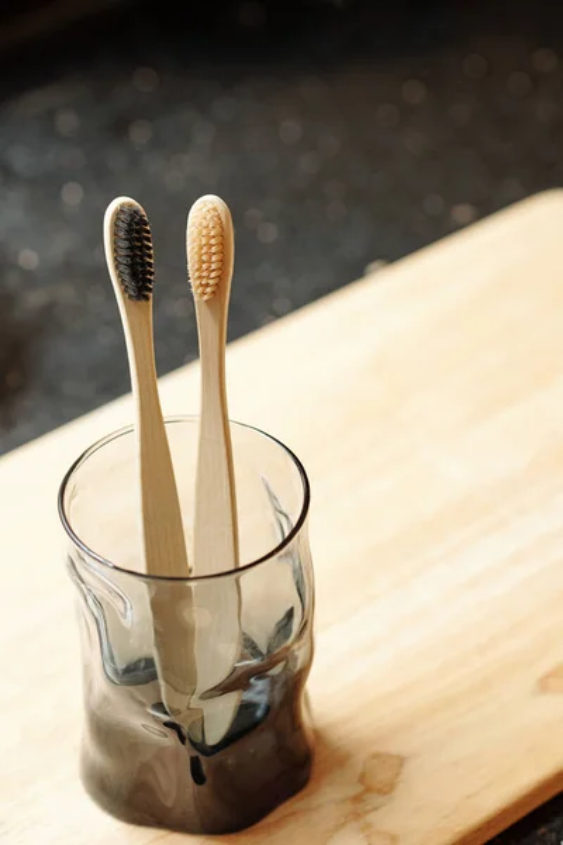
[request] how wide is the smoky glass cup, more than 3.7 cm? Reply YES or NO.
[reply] YES
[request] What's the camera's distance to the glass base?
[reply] 60.0 cm from the camera.
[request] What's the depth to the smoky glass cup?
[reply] Approximately 56.8 cm.
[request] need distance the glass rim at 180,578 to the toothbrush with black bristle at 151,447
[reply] Approximately 4.0 cm.
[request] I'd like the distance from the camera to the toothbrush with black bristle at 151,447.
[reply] It's 55.2 cm away.
